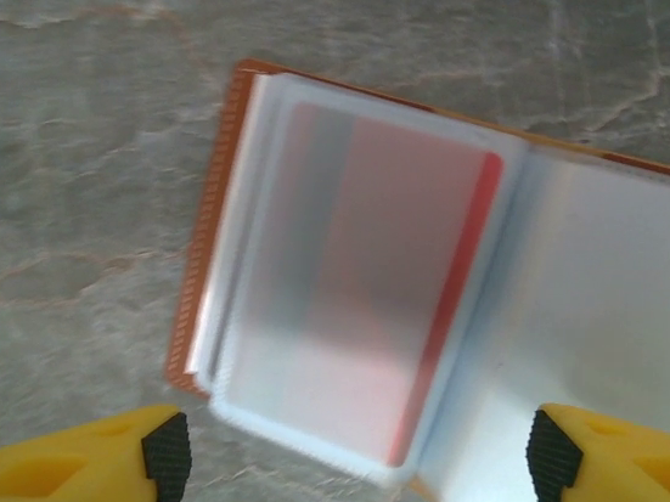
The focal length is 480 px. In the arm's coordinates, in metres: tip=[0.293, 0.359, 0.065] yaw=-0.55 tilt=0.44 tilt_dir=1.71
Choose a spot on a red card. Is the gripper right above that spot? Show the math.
Red card: at (388, 311)
Going straight down, the gripper lands at: (392, 368)
Offset right in the picture ~ -0.002 m
Offset up in the picture ~ 0.014 m
Picture right, in the arm's axes = (cos(yaw), sin(yaw)) = (cos(-0.55), sin(-0.55)) = (0.853, -0.523)
Picture up, in the arm's axes = (-sin(yaw), cos(yaw)) = (0.523, 0.853)
Move = offset right * picture right + offset up * picture up = -0.002 * (0.853, -0.523) + 0.014 * (0.523, 0.853) = (0.006, 0.013) m
Goal = tip + move = (0.293, 0.359) + (0.006, 0.013) = (0.299, 0.372) m
Distance to move = sqrt(0.006**2 + 0.013**2) = 0.014 m
Lined up (within 0.02 m)? 0.014 < 0.02, so yes
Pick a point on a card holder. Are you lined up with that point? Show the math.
Card holder: at (236, 202)
Going straight down, the gripper lands at: (392, 368)
Offset right in the picture ~ -0.049 m
Offset up in the picture ~ 0.042 m
Picture right, in the arm's axes = (cos(yaw), sin(yaw)) = (cos(-0.55), sin(-0.55)) = (0.853, -0.523)
Picture up, in the arm's axes = (-sin(yaw), cos(yaw)) = (0.523, 0.853)
Move = offset right * picture right + offset up * picture up = -0.049 * (0.853, -0.523) + 0.042 * (0.523, 0.853) = (-0.020, 0.061) m
Goal = tip + move = (0.293, 0.359) + (-0.020, 0.061) = (0.273, 0.420) m
Distance to move = sqrt((-0.020)**2 + 0.061**2) = 0.064 m
Lined up (within 0.02 m)? 0.064 >= 0.02, so no
